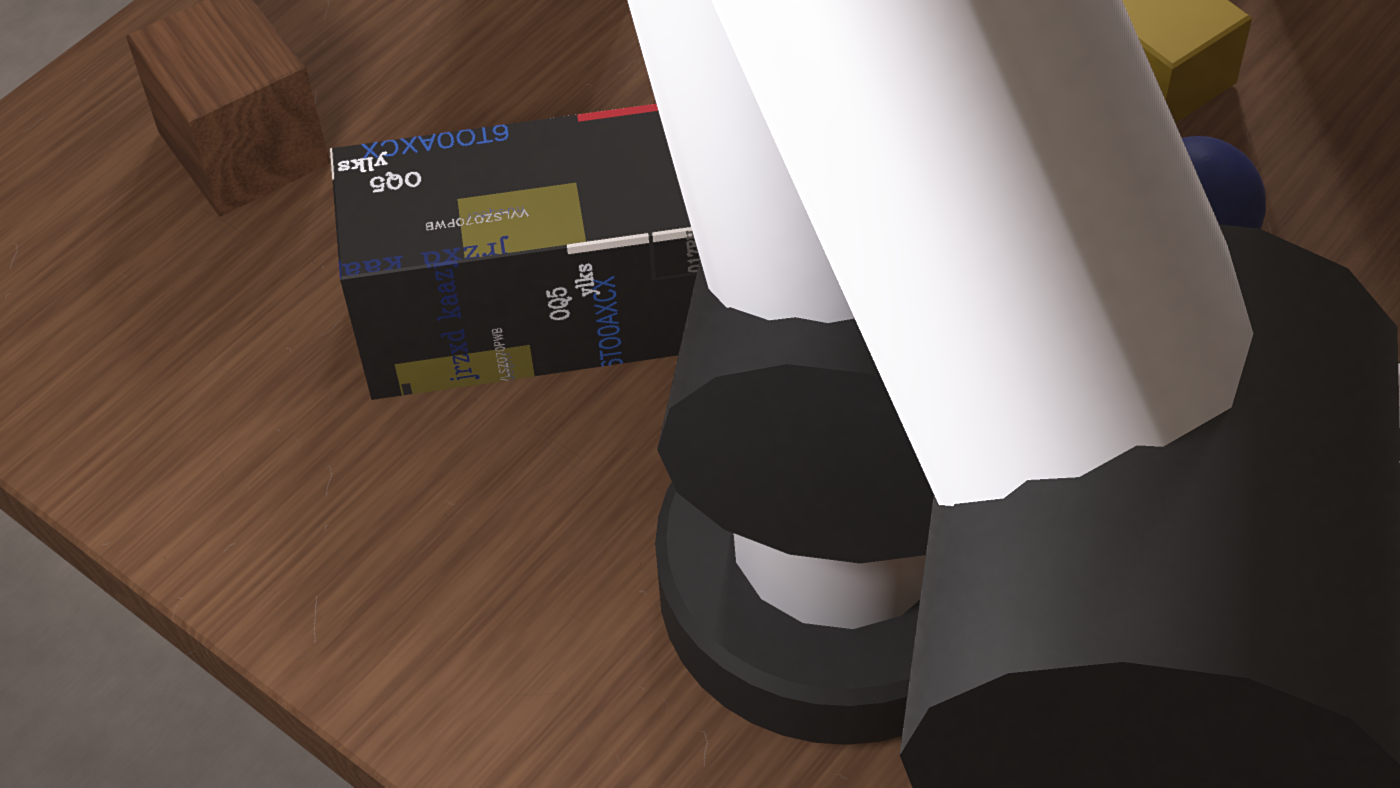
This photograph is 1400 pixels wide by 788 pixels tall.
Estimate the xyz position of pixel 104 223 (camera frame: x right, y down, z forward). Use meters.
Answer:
(-0.240, -0.069, 0.859)

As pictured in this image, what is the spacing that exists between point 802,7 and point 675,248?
36.2cm

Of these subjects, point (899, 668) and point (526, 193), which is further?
point (526, 193)

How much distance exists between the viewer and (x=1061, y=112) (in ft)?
1.297

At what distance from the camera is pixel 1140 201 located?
40.0 centimetres

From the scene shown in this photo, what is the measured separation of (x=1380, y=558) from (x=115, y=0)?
1805 millimetres

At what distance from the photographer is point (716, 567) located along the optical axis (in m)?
0.713

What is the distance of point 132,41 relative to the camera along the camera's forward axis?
840mm

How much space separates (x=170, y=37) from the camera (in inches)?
33.09

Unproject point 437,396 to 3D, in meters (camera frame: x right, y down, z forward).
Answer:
(-0.099, 0.001, 0.802)

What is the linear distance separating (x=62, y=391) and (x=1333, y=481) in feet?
1.787

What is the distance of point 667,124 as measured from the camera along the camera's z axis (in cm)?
54.5

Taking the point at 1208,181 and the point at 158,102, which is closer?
the point at 1208,181

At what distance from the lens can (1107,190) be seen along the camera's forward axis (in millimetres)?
398

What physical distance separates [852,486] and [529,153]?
0.233m

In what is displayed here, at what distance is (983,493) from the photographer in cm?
41.6

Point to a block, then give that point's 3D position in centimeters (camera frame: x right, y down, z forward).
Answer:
(230, 100), at (-18.1, -11.3, 81.9)

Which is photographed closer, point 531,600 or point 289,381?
point 531,600
